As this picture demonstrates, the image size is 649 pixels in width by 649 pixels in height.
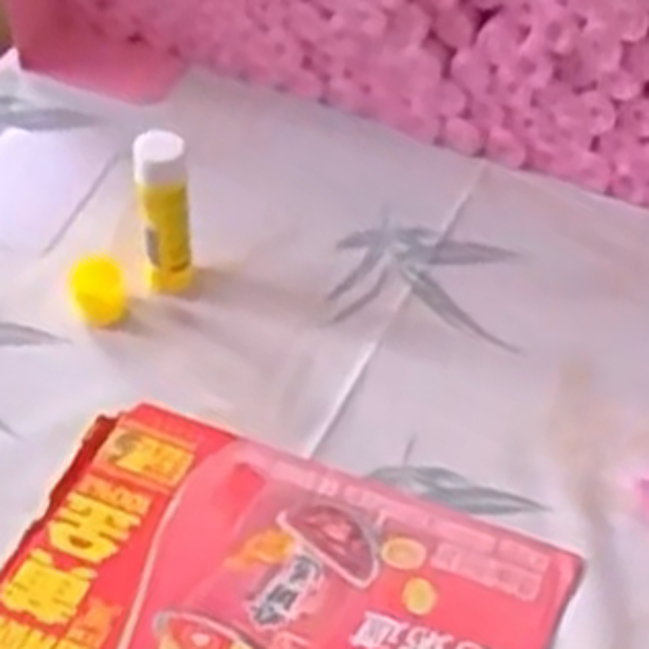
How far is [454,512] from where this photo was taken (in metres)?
0.826

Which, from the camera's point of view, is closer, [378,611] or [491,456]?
[378,611]

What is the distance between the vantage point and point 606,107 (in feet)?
3.216

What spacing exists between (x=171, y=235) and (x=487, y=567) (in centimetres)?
29.2

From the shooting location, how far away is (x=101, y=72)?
116.0cm

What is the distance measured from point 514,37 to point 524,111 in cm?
5.8

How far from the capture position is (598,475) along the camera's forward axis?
0.849m

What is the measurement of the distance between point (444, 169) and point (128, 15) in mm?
260

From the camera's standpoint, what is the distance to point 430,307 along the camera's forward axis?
3.146ft

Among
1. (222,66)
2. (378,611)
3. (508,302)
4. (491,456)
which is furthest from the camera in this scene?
(222,66)

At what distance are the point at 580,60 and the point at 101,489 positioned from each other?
1.322ft

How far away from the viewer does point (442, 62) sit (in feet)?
3.362

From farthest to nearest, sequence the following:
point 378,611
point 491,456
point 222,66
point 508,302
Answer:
point 222,66 > point 508,302 > point 491,456 > point 378,611

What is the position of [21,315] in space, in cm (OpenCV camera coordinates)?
(-17.9, -0.5, 93.2)

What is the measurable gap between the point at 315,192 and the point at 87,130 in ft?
0.514

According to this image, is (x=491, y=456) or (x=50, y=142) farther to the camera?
(x=50, y=142)

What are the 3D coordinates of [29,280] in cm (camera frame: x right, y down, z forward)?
(-17.8, -2.6, 95.1)

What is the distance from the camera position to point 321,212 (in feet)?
3.364

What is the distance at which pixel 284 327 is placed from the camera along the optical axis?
36.89 inches

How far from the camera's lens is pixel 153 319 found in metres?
0.940

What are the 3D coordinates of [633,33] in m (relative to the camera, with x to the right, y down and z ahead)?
(0.189, -0.178, 0.924)

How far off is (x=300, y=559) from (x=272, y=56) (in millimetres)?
426
